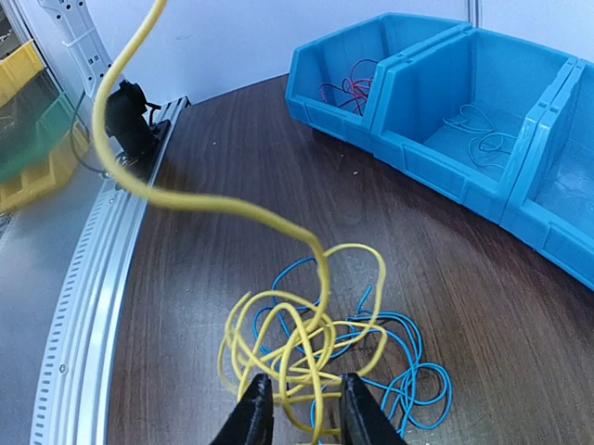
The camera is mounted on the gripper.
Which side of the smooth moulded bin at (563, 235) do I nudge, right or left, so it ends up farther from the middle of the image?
left
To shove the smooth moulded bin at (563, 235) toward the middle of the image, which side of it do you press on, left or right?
right
